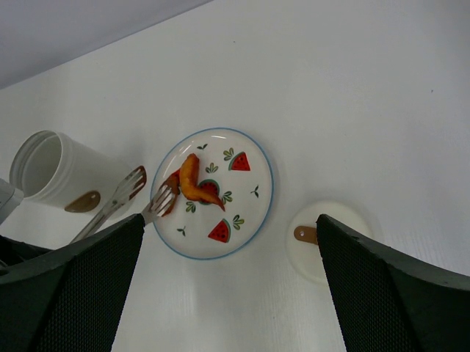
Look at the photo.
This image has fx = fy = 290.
* **fingers to the plate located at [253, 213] forward along the gripper's axis:** 14.4 cm
* **finger-to-food gap:** 29.9 cm
* **left or right from the fingertips to the plate:** right
* **hand lateral shift for the lunch box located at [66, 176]:** left by 22.2 cm
